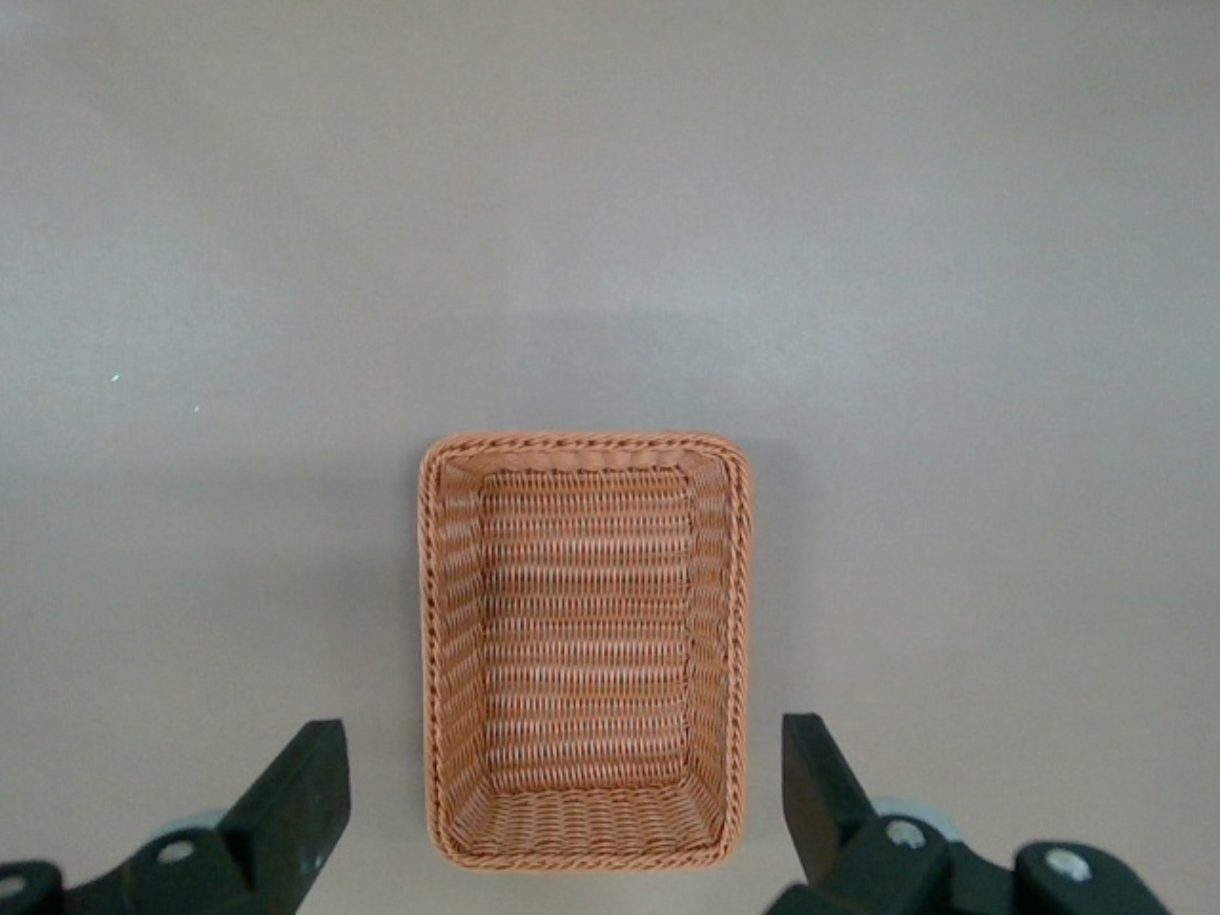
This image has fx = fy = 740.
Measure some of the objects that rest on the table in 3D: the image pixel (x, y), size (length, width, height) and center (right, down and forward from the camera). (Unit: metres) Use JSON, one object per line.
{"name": "brown wicker basket", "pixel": [586, 593], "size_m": [0.330, 0.239, 0.058], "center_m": [-0.018, 0.147, 0.577]}

